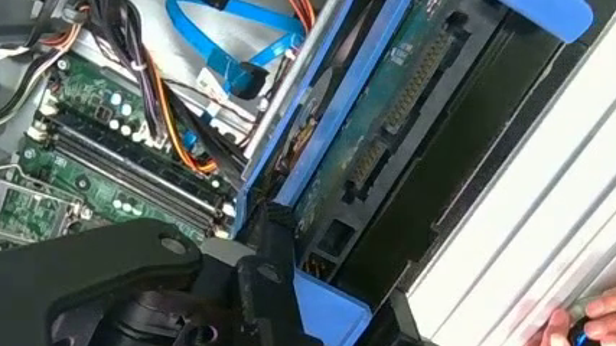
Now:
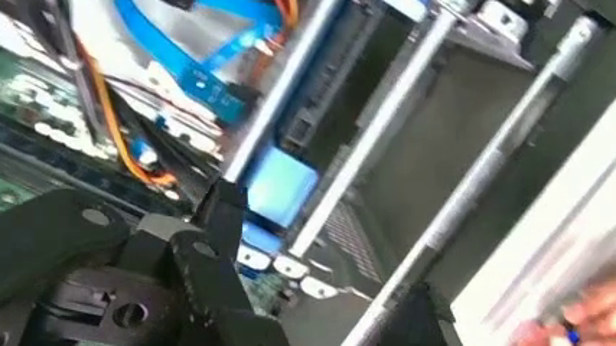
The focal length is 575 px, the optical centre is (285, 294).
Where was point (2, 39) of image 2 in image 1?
[87, 53]
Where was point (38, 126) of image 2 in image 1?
[110, 122]
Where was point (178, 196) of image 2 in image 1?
[219, 184]
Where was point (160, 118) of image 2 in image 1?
[206, 114]
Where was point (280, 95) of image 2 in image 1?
[291, 85]
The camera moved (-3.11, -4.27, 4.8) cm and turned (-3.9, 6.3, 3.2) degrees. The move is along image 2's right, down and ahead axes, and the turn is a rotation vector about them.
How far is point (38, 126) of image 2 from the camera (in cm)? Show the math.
Same point in image 1: (110, 122)
Lens distortion: small
Corrected for the turn = (110, 122) rotated by (3.9, -6.3, -3.2) degrees = (22, 83)
Disparity in y = 83 - 126 = -43 px
Pixels from centre = 83 - 294 = -211 px
Depth = (focal length · move down - pixels from centre · move ahead) / disparity = (575 · (-4.27) - (-211) · 4.8) / (-43) = (-2455.25 - (-1012.8)) / (-43) = -1442.45 / (-43) = 33.5 cm
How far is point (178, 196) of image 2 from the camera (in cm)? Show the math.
Same point in image 1: (219, 184)
Lens distortion: small
Corrected for the turn = (219, 184) rotated by (3.9, -6.3, -3.2) degrees = (145, 146)
Disparity in y = 146 - 196 = -50 px
Pixels from centre = 146 - 294 = -148 px
Depth = (focal length · move down - pixels from centre · move ahead) / disparity = (575 · (-4.27) - (-148) · 4.8) / (-50) = (-2455.25 - (-710.4)) / (-50) = -1744.85 / (-50) = 34.9 cm
